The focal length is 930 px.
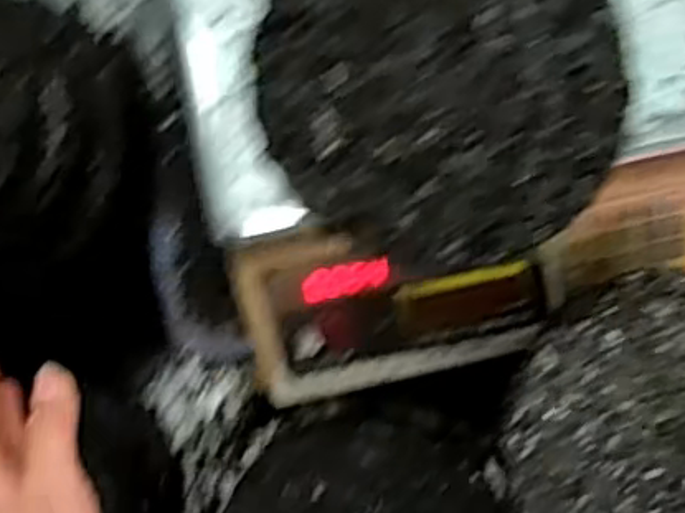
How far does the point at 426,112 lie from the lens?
0.503 metres

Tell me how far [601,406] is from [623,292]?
0.245ft

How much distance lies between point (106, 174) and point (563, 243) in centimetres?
31.7

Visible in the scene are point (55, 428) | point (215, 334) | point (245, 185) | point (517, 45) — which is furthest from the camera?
point (215, 334)

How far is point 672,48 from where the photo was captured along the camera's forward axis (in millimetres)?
557

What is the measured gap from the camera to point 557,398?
55.2 cm

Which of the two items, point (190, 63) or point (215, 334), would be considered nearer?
point (190, 63)

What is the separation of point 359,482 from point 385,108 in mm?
301

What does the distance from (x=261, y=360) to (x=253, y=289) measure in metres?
0.055

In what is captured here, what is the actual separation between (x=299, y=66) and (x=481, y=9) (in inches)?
4.16

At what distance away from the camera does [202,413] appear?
83.8 cm

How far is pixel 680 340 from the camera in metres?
0.547

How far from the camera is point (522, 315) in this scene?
2.021 feet

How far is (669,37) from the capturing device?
1.831ft

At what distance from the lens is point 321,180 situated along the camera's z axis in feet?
1.699

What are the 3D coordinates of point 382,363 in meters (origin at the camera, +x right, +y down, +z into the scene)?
(0.027, 0.073, 0.630)

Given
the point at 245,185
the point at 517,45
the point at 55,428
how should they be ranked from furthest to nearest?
the point at 245,185, the point at 517,45, the point at 55,428

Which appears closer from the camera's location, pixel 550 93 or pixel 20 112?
pixel 550 93

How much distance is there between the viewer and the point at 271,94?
1.708 ft

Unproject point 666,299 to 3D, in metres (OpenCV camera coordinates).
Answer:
(0.202, 0.026, 0.562)

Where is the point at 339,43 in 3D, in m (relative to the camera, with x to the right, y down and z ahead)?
(-0.001, -0.114, 0.512)

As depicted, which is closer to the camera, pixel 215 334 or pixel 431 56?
pixel 431 56

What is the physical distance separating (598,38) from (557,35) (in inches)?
0.94
